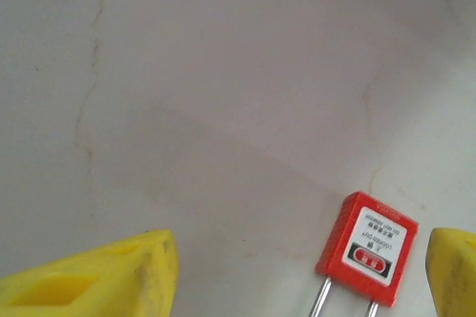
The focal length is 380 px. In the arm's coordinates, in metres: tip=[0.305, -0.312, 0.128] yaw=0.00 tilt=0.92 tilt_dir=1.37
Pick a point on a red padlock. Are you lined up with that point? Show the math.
Red padlock: pixel (367, 247)
Spot straight below the gripper: (249, 268)
Gap right in the picture: about 0.057 m
Gap up in the picture: about 0.008 m
Picture right, in the arm's axes = (cos(yaw), sin(yaw)) = (cos(0.00), sin(0.00)) = (1.000, 0.000)
Picture up, in the arm's axes = (-sin(yaw), cos(yaw)) = (0.000, 1.000)
Move = gap right * picture right + gap up * picture up = 0.057 * (1.000, 0.000) + 0.008 * (0.000, 1.000) = (0.057, 0.008) m
Target = tip + move = (0.305, -0.312) + (0.057, 0.008) = (0.362, -0.304) m
Length of the move = sqrt(0.057^2 + 0.008^2) = 0.058 m
Lined up (within 0.02 m)? 0.058 >= 0.02, so no
